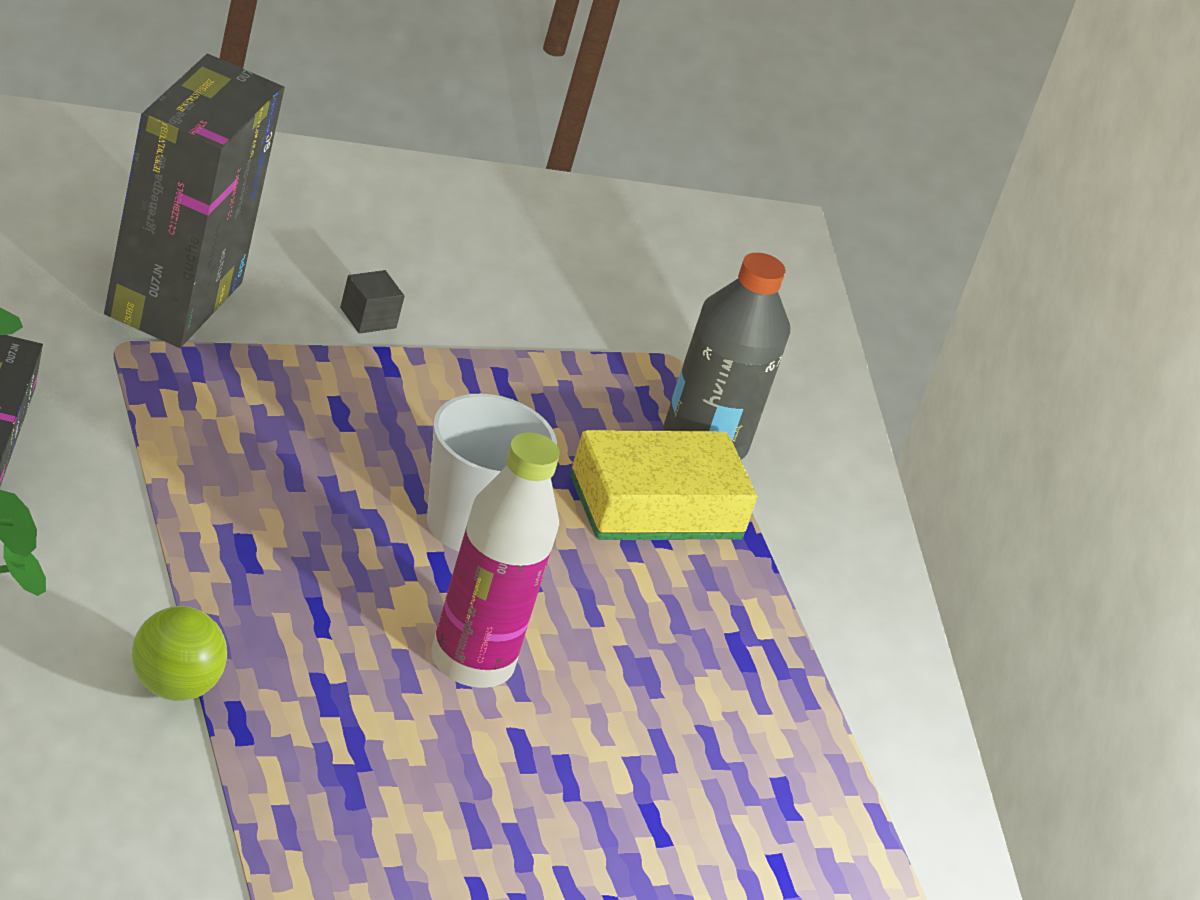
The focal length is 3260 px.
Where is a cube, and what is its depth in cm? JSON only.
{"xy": [372, 301], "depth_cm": 228.2}
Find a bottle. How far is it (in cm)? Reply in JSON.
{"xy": [499, 568], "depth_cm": 197.9}
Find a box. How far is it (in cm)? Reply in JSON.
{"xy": [192, 199], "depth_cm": 216.0}
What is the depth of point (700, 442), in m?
2.226
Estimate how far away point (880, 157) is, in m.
3.993
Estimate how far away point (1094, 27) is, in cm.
244.9
